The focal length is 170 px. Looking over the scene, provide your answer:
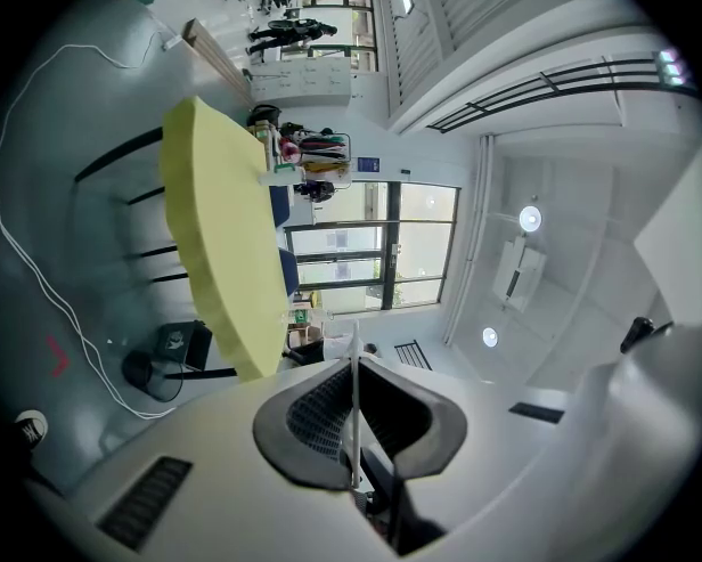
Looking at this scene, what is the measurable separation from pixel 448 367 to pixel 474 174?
5.570 m

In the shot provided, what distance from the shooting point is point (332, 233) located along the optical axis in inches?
157.63

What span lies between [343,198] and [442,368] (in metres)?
5.513

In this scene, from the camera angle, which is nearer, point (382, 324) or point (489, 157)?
point (489, 157)

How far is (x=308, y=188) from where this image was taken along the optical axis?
9.481 ft

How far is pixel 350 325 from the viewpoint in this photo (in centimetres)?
483.4

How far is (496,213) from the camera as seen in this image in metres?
3.336

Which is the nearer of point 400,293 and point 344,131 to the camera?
point 344,131

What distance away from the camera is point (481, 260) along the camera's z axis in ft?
13.285

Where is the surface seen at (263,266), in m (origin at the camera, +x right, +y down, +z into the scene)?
(-0.462, -0.077, 0.851)

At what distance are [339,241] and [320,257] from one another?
0.604 m

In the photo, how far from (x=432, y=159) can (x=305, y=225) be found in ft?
10.928

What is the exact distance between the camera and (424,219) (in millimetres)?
4140

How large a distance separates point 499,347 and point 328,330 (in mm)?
5041

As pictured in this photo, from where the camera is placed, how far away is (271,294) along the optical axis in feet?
3.081

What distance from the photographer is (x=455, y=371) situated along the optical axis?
4.469 meters

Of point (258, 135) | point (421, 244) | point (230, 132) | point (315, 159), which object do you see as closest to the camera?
point (230, 132)

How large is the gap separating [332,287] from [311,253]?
42.41 inches

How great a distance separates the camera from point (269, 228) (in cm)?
94.3

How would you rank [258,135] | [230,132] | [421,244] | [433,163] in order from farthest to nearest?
[421,244], [433,163], [258,135], [230,132]

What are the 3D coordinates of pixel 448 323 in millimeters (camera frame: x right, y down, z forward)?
(3263, 1437, 5254)

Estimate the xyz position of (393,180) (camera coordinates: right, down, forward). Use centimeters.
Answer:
(93.6, -219.2, 336.1)

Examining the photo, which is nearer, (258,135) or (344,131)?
(258,135)
